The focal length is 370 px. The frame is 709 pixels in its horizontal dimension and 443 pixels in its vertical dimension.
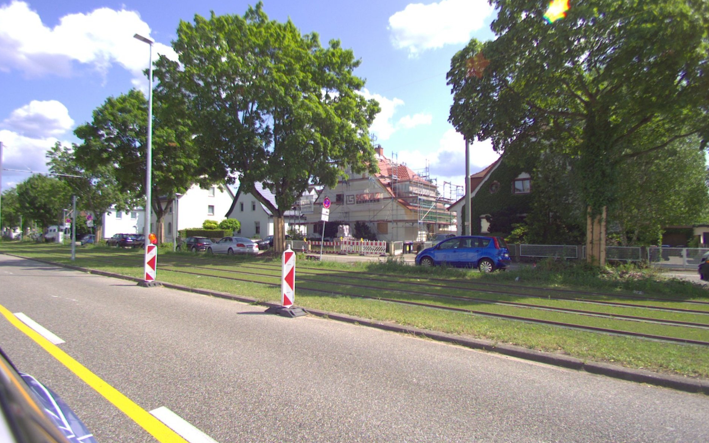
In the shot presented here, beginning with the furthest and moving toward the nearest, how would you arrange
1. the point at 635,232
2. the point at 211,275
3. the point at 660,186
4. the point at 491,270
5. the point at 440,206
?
the point at 440,206 > the point at 635,232 > the point at 660,186 > the point at 211,275 > the point at 491,270

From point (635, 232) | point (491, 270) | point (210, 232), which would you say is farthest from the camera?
point (210, 232)

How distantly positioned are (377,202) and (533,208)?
13065 mm

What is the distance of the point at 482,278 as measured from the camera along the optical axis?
1282cm

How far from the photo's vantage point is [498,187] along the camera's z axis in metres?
28.6

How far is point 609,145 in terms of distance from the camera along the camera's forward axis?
12.4 metres

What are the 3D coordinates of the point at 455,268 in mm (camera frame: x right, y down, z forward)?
(3871, 1758, 14317)

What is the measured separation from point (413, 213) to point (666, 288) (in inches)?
921

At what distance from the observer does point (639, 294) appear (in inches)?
384

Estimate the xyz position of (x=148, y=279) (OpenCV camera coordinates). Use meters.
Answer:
(-6.17, 1.68, 11.04)

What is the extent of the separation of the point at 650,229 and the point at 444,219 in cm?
2104

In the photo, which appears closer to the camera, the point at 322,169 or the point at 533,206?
the point at 533,206

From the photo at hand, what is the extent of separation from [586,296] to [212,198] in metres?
57.8

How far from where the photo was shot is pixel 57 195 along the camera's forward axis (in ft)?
183

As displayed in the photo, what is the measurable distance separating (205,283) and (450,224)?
29299mm

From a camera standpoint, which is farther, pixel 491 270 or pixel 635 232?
pixel 635 232

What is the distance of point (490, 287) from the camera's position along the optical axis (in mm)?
11024

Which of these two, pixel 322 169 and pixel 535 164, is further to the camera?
pixel 322 169

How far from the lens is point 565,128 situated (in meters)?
15.3

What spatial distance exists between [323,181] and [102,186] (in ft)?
100

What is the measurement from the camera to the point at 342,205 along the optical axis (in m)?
36.7

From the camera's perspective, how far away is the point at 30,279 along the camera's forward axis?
1233cm

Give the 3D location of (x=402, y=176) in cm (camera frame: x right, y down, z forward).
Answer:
(467, -423, 3599)
